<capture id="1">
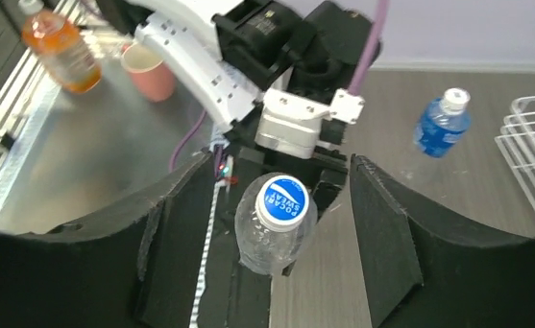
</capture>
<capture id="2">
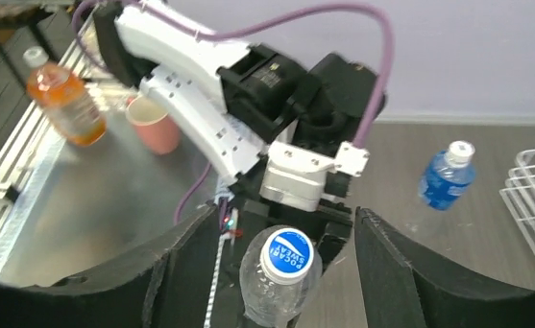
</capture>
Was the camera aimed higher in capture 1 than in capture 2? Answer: no
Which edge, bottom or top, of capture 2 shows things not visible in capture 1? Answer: top
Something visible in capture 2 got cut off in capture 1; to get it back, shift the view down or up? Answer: up
